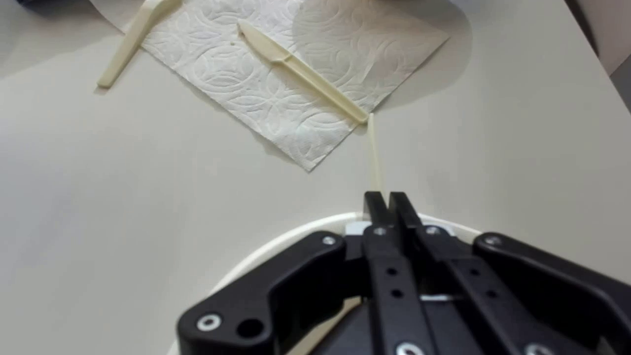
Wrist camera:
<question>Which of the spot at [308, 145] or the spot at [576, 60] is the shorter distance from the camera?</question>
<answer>the spot at [308, 145]</answer>
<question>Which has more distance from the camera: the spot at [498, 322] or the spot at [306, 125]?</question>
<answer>the spot at [306, 125]</answer>
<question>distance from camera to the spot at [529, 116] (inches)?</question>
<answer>10.3 in</answer>
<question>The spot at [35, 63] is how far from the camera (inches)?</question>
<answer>10.9 in</answer>
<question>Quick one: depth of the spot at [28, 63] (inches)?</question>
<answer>10.9 in</answer>
